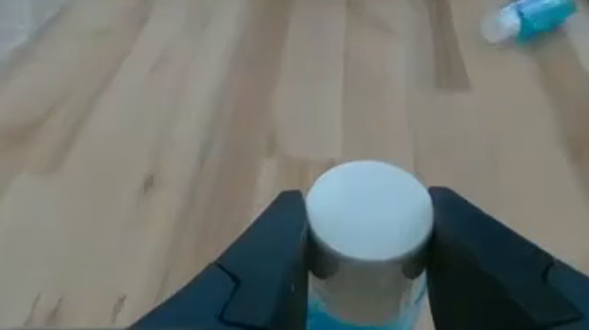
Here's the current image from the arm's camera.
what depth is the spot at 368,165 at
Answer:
0.103m.
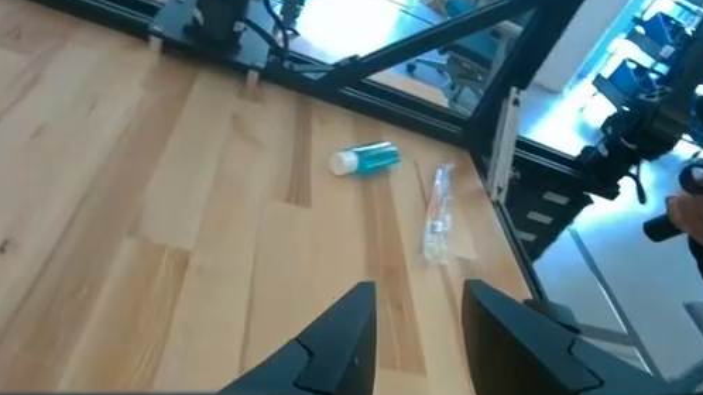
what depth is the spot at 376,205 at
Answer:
0.461m.
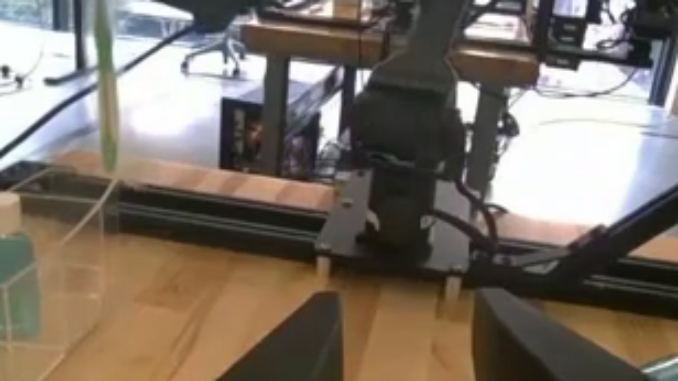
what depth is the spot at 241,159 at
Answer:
2.454m.
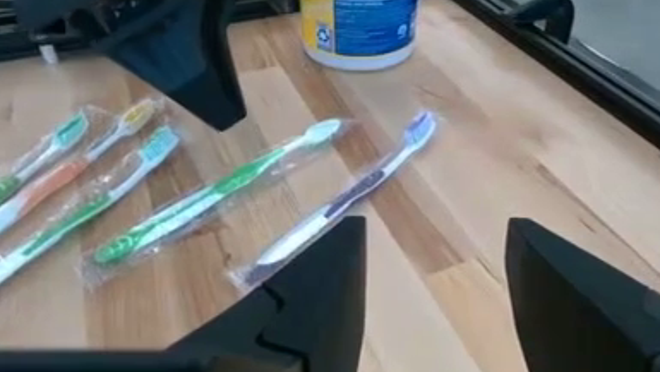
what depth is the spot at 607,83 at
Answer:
0.446m.
